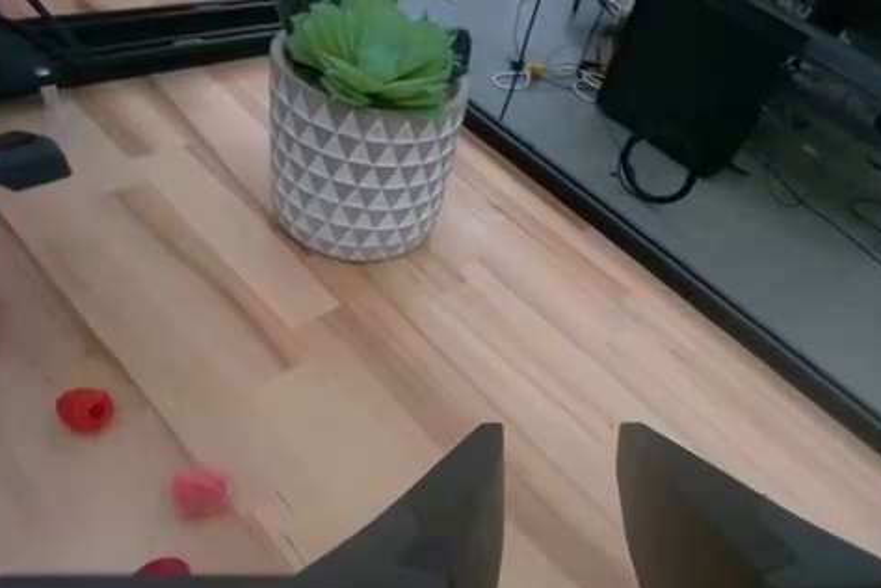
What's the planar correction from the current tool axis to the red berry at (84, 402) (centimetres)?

23.5 to the left, then 8.6 down

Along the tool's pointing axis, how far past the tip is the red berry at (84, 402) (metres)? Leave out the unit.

0.185

